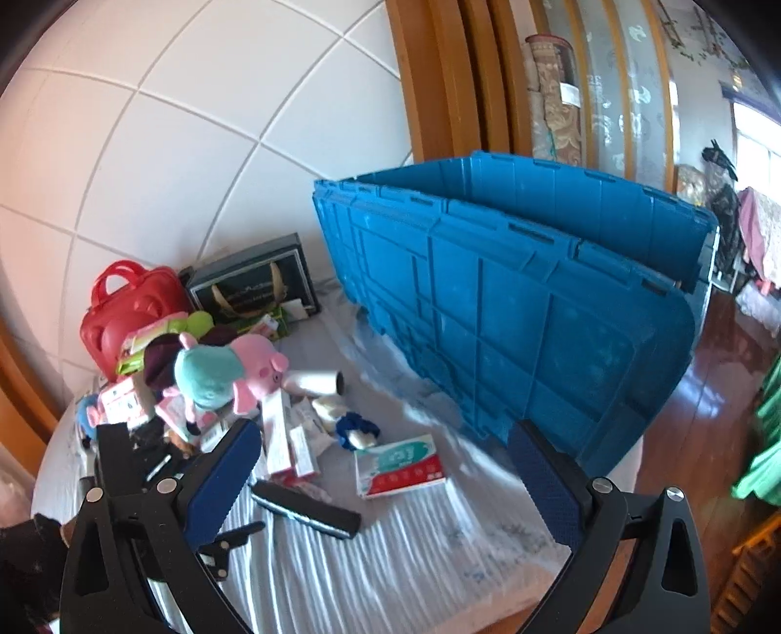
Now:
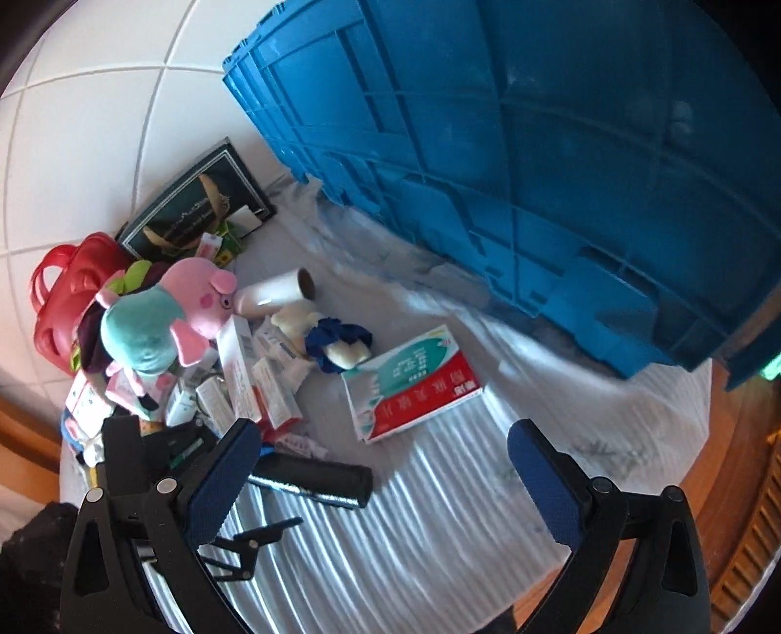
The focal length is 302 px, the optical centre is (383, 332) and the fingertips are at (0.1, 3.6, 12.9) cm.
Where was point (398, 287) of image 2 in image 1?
[405, 402]
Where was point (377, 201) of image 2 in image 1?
[405, 345]
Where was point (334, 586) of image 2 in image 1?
[313, 591]
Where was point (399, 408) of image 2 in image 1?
[389, 481]
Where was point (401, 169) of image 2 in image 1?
[425, 340]
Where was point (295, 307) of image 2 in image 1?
[330, 398]
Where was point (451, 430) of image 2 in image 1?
[420, 501]
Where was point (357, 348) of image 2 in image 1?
[368, 437]
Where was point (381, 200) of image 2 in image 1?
[408, 346]
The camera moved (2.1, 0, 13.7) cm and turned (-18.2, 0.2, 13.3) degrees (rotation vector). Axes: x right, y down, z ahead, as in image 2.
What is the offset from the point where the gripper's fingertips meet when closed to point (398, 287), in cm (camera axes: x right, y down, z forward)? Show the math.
In image 1: (405, 402)
Lens distortion: too large to triangulate
Depth ≈ 31.0 cm
Right of the camera = (x - centre x) · depth / focal length = (398 - 383) · 31.0 / 302 = 1.5 cm
Down from the camera = (y - centre y) · depth / focal length = (287 - 332) · 31.0 / 302 = -4.6 cm
Offset = (right, down, depth) - fingertips = (1.5, -4.6, 31.0) - (0.1, 3.6, 12.9) = (1.4, -8.2, 18.1) cm
If I closed now, would that point be between the fingertips? no
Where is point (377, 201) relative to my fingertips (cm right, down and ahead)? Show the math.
In image 1: (405, 345)
Lens distortion: too large to triangulate
Depth ≈ 23.8 cm
Right of the camera ≈ -0.6 cm
Down from the camera ≈ -11.1 cm
Offset = (right, down, depth) - fingertips = (-0.6, -11.1, 23.8) - (0.1, 3.6, 12.9) = (-0.7, -14.7, 10.9) cm
If I closed now, would that point be between the fingertips? no
